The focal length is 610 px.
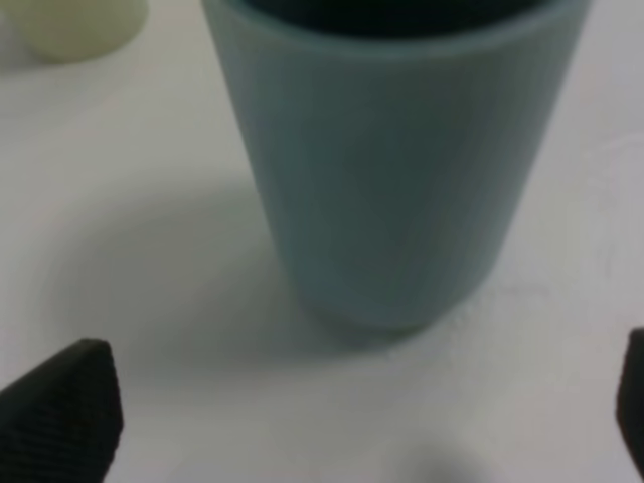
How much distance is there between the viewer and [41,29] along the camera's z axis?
0.834ft

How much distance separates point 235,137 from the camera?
0.25 meters

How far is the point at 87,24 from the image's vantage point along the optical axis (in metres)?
0.26

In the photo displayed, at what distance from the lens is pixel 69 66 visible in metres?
0.28
